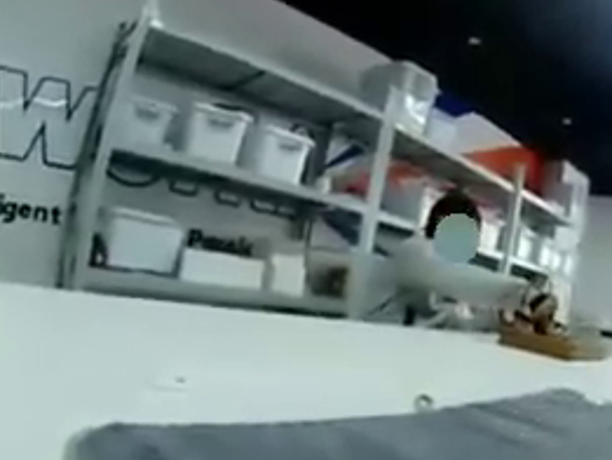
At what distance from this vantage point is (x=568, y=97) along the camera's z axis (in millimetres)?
3869

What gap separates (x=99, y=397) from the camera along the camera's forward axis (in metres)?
0.34

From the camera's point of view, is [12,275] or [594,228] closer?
[12,275]

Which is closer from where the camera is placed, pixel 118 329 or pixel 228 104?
pixel 118 329

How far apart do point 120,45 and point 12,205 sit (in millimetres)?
988

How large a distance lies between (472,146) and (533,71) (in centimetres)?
109.3

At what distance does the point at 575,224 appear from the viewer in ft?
15.58

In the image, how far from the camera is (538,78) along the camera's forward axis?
3.72 metres

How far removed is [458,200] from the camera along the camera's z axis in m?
2.00

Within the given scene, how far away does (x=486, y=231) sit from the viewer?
363.0 centimetres

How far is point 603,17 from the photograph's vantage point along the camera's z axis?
8.684 feet

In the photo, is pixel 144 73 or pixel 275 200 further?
pixel 275 200

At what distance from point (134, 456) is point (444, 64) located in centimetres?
410.1

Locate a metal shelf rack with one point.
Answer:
[245, 186]

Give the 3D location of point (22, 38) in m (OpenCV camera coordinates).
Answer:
(-1.513, -1.050, 2.192)

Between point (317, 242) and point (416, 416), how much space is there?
9.647 feet

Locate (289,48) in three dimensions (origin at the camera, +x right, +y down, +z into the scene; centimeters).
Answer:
(-13.5, -122.8, 321.2)

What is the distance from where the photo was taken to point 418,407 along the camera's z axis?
47.1 centimetres
